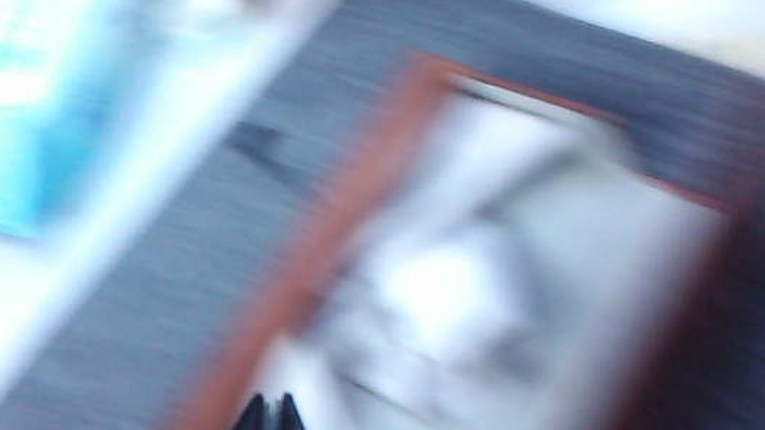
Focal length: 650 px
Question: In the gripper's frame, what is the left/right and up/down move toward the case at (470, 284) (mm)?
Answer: right 42; down 31

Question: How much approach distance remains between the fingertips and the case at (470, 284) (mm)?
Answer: 60

